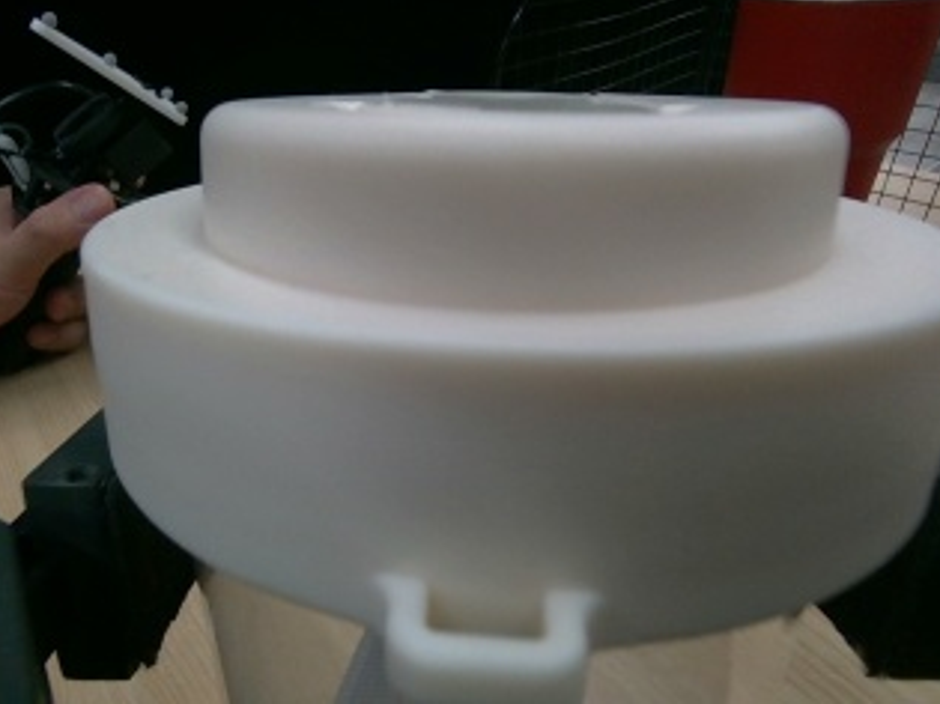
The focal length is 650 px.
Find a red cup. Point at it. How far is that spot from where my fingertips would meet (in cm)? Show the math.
Where the fingertips would meet: at (476, 395), depth ≈ 11.2 cm
Red cup: at (834, 49), depth ≈ 27.6 cm
Forward = object depth - fingertip depth = 27.6 - 11.2 = 16.4 cm
Right of the fingertips ≈ 16.7 cm
Down from the fingertips ≈ -13.6 cm
Total distance = sqrt(forward^2 + right^2 + down^2) = sqrt(16.4^2 + 16.7^2 + (-13.6)^2) = 27.1 cm
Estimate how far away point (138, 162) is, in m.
0.319
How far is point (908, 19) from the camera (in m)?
0.267
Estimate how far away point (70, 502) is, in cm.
6.8
